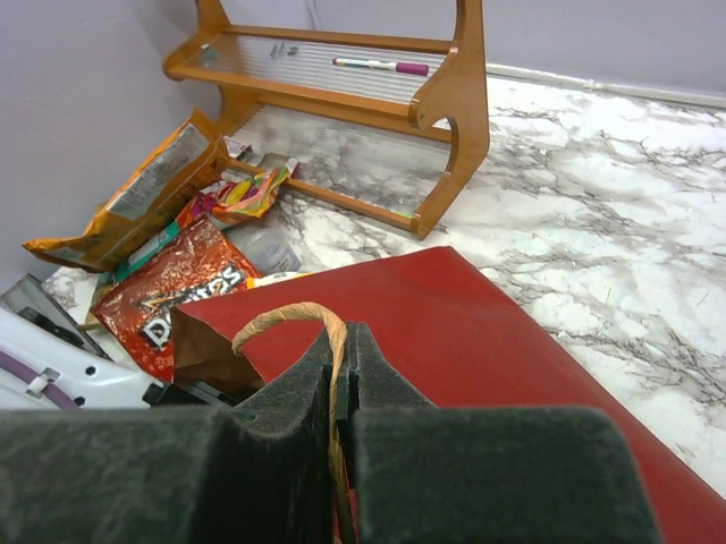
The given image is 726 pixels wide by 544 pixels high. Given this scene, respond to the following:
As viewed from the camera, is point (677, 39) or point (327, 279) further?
point (677, 39)

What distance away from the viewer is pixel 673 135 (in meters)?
0.564

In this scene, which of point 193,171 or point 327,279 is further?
point 193,171

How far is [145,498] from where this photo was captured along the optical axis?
30mm

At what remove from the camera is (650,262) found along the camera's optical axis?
0.468 metres

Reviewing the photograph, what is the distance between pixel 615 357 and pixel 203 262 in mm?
459

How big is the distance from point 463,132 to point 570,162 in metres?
0.157

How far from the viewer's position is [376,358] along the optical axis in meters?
0.107

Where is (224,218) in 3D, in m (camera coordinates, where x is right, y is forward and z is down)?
(-0.196, 0.620, -0.078)

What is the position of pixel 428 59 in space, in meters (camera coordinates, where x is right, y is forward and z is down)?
(0.074, 0.520, -0.252)

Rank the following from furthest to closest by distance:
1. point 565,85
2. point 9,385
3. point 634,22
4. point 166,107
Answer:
point 166,107 > point 565,85 > point 634,22 > point 9,385

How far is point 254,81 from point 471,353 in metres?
0.491

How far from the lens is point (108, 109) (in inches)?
29.02

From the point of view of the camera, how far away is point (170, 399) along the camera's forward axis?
11.26 inches

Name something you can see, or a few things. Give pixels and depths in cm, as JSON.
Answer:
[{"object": "orange bag", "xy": [131, 204], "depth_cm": 56.5}, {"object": "marble table", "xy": [591, 194], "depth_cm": 54.1}, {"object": "wooden rack", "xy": [448, 107], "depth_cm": 49.8}]

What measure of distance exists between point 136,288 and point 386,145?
414mm

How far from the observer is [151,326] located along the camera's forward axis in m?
0.500

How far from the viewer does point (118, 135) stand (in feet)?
2.511
